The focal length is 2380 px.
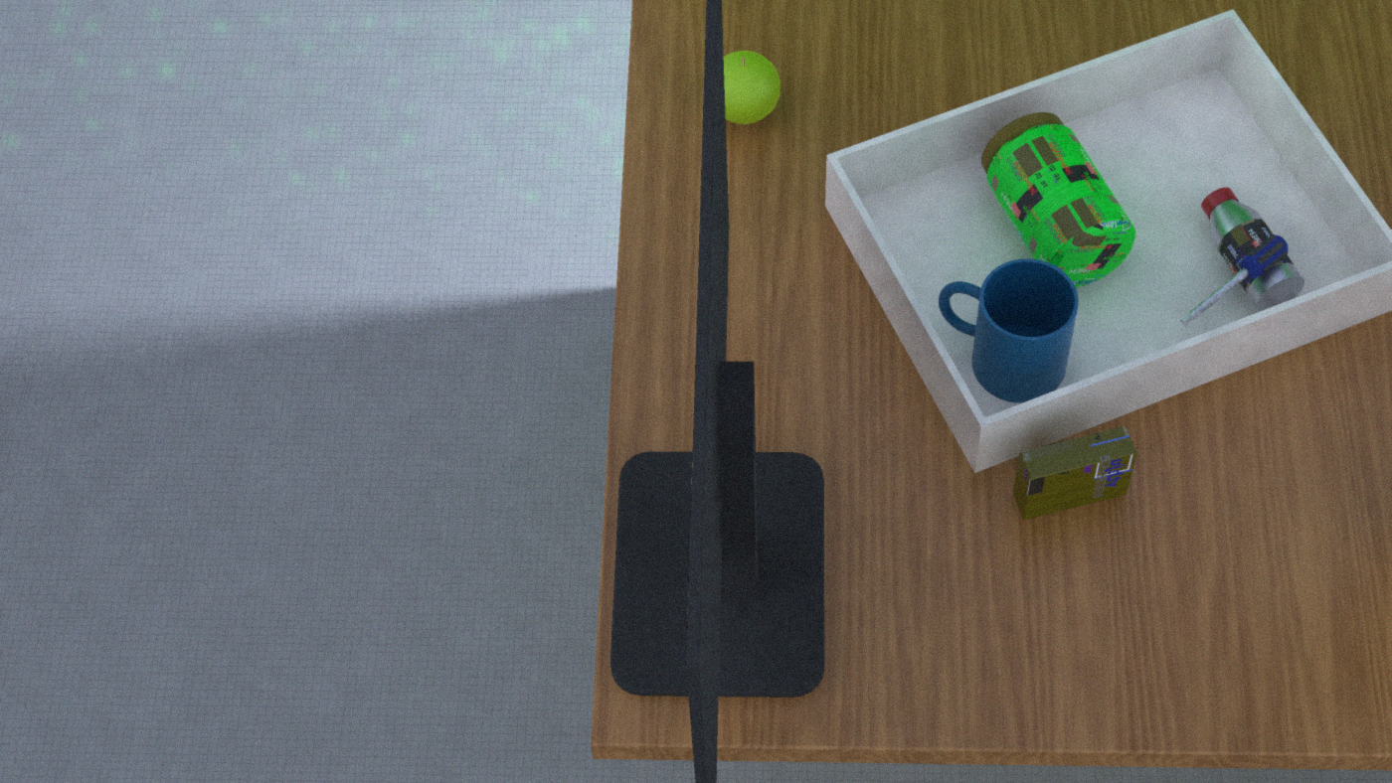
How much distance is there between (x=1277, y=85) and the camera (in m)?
2.087

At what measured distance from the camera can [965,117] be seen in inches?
82.13

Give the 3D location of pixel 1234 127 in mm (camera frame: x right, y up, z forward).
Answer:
(487, 239, 2150)

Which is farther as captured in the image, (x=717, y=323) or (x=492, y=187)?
(x=492, y=187)

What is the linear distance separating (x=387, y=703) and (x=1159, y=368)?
1085mm

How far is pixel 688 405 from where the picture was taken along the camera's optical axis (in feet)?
6.617

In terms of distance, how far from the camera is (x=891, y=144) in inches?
81.62

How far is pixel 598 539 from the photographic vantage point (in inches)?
109.05

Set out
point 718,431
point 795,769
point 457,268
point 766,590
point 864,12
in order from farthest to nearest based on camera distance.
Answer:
point 457,268 > point 795,769 > point 864,12 > point 766,590 > point 718,431

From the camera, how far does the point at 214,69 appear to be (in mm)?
3160

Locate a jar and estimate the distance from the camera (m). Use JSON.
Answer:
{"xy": [1057, 198], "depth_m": 2.013}

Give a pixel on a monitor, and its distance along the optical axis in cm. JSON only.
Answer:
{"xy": [723, 497], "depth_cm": 176.7}

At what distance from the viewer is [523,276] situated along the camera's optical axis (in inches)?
116.85

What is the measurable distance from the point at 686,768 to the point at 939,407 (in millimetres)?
761

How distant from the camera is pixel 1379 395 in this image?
200.1 cm

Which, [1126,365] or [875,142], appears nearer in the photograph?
[1126,365]

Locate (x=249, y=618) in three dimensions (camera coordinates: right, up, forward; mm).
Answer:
(-514, -261, 2730)

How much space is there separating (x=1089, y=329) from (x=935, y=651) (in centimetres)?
33.5

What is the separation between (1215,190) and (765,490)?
0.484 meters
